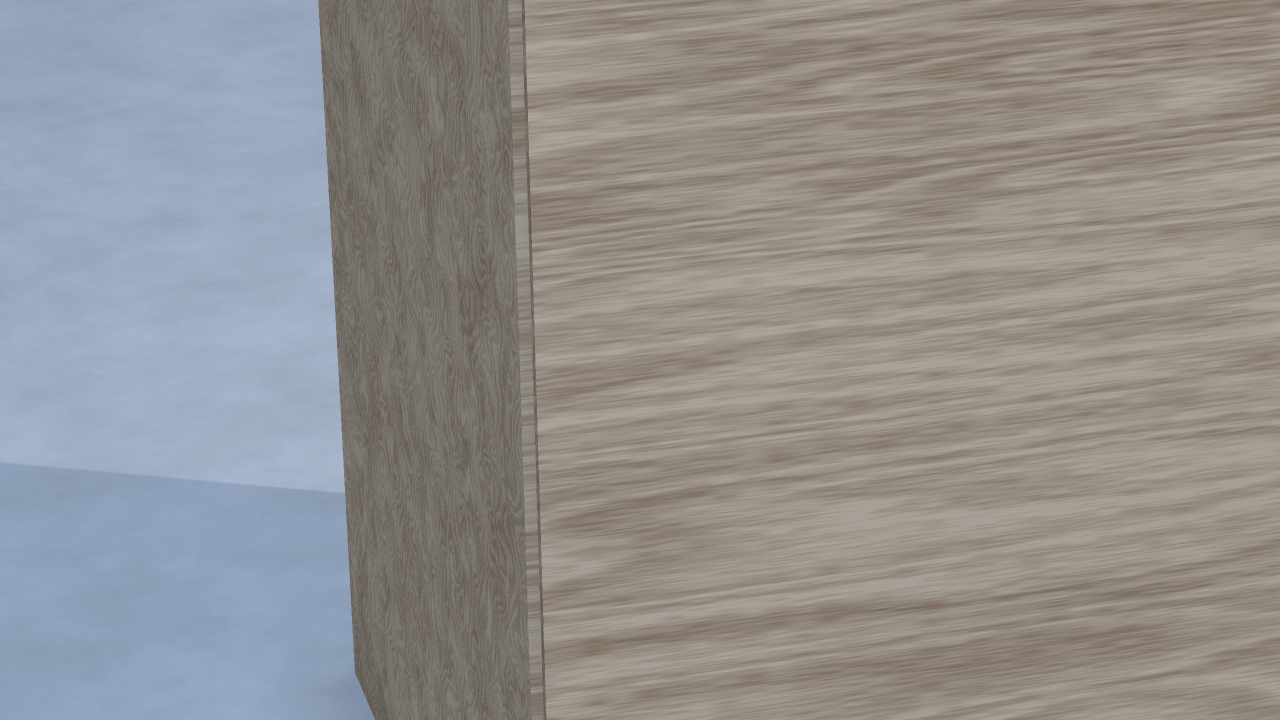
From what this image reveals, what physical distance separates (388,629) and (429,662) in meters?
0.08

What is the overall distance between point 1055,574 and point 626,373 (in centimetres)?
15.5

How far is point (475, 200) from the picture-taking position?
1.04 metres

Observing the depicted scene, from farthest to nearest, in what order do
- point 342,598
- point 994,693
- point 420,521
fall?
point 342,598 > point 420,521 > point 994,693

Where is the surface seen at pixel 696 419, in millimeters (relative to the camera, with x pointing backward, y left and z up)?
(-1023, -16, -17)

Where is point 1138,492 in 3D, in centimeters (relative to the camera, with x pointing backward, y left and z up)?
(-107.2, -14.9, -4.0)

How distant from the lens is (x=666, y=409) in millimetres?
1019

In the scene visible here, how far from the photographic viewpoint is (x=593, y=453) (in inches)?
40.09

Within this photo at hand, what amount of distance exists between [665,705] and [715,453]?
0.08m

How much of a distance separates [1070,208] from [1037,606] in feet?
0.42

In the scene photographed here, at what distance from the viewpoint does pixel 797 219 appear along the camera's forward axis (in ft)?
3.31

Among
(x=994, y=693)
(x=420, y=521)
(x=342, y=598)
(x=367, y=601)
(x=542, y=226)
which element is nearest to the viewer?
(x=542, y=226)

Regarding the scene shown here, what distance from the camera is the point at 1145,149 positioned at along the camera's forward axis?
1028 mm

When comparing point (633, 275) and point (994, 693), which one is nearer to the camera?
point (633, 275)

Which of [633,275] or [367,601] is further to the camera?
[367,601]

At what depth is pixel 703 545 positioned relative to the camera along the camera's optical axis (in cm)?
103.9

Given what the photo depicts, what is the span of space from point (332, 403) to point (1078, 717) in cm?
58.2

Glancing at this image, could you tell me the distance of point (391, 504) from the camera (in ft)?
4.08

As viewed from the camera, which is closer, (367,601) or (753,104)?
(753,104)

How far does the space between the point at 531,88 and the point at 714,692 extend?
0.20 meters

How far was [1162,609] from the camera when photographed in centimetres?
109.1

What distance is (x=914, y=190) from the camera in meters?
1.01

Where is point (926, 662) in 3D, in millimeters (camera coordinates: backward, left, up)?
(-1075, -86, -91)
